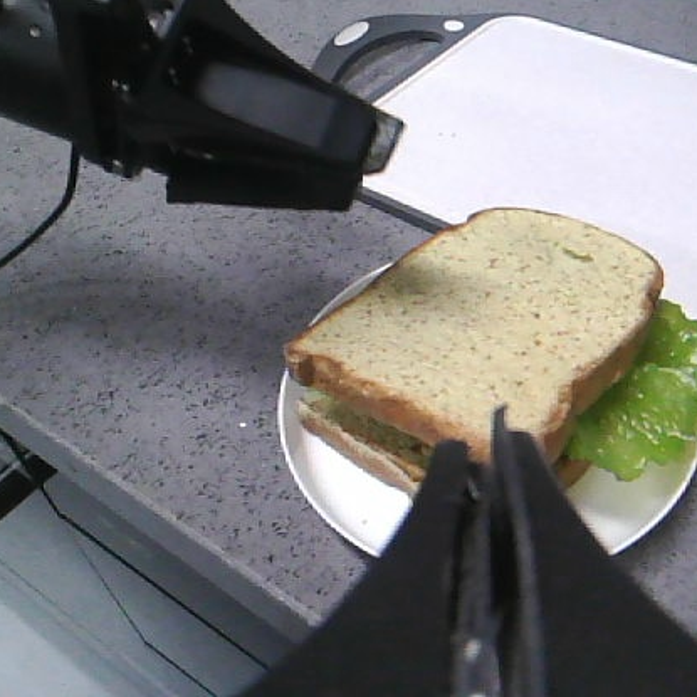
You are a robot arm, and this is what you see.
- Before I do anything, I need to know how wide the bread at (x=519, y=309) is. Answer in centimeters. Roughly is fine.
- 11 centimetres
- I'd like the distance from the camera to the bread at (x=519, y=309). Answer in centimeters. Roughly is fine.
- 34 centimetres
